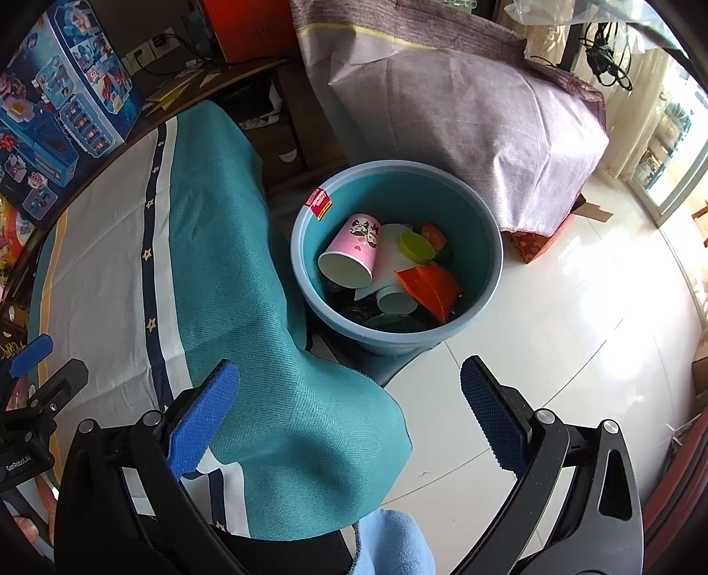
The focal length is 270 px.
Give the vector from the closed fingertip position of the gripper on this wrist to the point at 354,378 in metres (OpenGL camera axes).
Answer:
(0.004, -0.067, -0.160)

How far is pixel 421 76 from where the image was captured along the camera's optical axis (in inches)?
12.99

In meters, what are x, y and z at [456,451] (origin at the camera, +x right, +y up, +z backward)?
(0.259, -0.405, -0.534)

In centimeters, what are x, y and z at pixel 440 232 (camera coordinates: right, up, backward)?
(13.6, 7.9, -38.9)

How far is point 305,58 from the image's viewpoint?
1.176ft

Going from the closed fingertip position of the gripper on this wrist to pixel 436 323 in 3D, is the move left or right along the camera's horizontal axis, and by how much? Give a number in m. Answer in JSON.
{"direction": "right", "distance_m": 0.094}

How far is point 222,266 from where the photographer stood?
230 mm

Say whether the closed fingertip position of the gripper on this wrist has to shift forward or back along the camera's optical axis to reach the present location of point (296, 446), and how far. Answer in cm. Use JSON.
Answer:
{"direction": "forward", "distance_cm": 5.6}

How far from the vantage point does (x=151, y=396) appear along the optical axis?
7.41 inches

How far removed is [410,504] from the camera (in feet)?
1.608

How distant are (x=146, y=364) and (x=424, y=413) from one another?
1.917ft

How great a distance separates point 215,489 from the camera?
17.1 cm

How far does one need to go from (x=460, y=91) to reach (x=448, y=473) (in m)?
0.780

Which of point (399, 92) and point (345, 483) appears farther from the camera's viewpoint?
point (399, 92)

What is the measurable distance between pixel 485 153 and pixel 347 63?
0.293 m

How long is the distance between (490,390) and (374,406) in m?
0.203

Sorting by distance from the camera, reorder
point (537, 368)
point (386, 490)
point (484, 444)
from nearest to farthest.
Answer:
point (386, 490) → point (484, 444) → point (537, 368)

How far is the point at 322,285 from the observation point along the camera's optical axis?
358mm

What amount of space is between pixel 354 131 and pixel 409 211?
19.7 centimetres

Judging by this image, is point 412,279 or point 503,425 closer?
point 503,425

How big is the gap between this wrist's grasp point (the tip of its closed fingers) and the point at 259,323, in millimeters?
106

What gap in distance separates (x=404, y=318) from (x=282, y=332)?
0.182 meters

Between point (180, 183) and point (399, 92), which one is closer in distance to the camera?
point (180, 183)

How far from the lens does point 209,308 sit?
216mm

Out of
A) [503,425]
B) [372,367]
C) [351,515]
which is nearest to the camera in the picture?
[503,425]

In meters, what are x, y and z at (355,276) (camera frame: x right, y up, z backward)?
(0.007, 0.010, -0.344)

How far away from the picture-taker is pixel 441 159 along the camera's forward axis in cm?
31.1
